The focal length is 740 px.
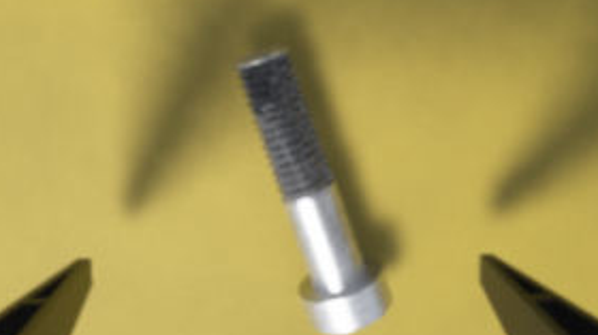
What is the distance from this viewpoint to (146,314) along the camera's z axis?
17.2 cm

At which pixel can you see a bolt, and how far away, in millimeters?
(312,201), 149 millimeters

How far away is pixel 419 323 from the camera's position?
174 mm

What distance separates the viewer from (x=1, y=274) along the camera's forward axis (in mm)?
168

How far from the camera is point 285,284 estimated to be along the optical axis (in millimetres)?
171

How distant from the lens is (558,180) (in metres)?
0.165
